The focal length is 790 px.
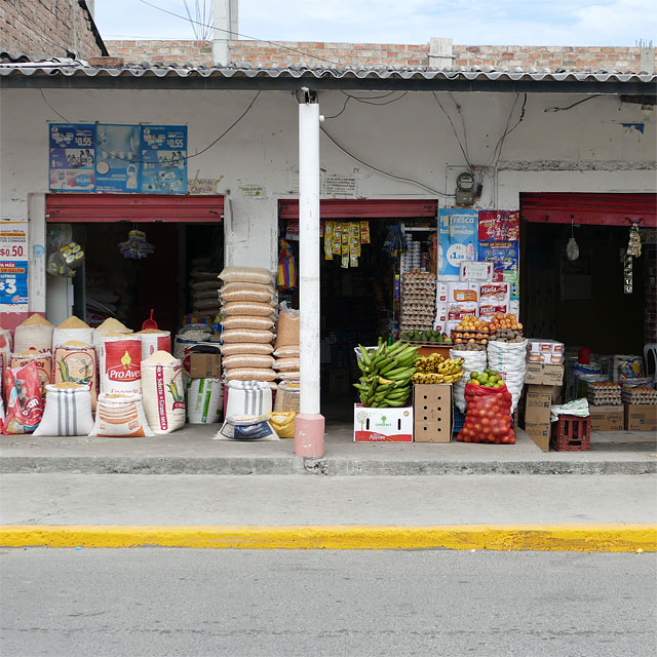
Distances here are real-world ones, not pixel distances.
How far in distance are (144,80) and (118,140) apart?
2.36 meters

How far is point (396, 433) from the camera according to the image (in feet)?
29.0

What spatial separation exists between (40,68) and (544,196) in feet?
20.5

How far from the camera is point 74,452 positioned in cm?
804

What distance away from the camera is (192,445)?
27.8 ft

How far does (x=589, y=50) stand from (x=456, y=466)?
1058 centimetres

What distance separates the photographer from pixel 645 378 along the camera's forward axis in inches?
433

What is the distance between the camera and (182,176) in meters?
10.0

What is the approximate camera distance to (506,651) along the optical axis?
169 inches

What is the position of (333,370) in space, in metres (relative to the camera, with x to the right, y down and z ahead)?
(0.08, 0.68, 12.95)

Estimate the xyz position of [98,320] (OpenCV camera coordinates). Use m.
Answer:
(-3.38, -0.11, 11.66)

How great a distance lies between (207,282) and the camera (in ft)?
38.2

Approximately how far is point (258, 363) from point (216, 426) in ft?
3.27

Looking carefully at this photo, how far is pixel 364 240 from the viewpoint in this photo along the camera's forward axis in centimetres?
1028

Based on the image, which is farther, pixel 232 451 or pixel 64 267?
pixel 64 267

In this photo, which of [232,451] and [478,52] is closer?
[232,451]

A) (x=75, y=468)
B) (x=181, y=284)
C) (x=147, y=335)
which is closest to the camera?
(x=75, y=468)

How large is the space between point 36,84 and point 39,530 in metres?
4.40

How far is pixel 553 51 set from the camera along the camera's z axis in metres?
15.2

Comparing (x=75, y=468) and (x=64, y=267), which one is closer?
(x=75, y=468)

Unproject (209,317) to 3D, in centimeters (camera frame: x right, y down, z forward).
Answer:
(-173, -16, 1156)

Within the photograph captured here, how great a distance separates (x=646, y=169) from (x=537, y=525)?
596 centimetres

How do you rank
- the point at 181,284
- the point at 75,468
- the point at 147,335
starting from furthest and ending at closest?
the point at 181,284
the point at 147,335
the point at 75,468
